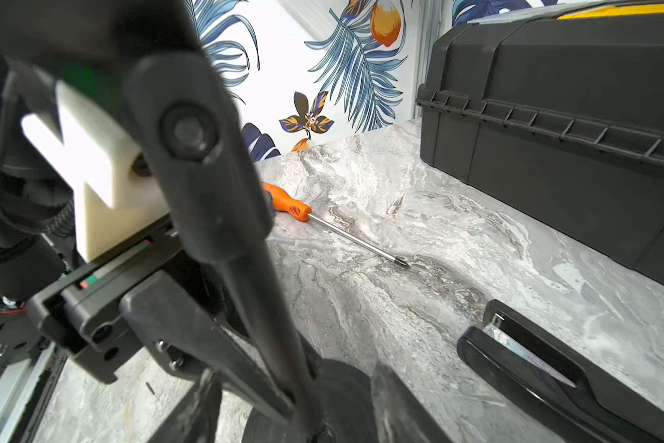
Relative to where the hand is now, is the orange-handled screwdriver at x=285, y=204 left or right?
left
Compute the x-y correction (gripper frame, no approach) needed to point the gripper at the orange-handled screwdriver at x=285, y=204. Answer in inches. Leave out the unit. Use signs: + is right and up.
(-0.9, -2.1)
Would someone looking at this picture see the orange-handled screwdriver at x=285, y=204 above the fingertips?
yes
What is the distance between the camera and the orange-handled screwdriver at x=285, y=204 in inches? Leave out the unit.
15.5
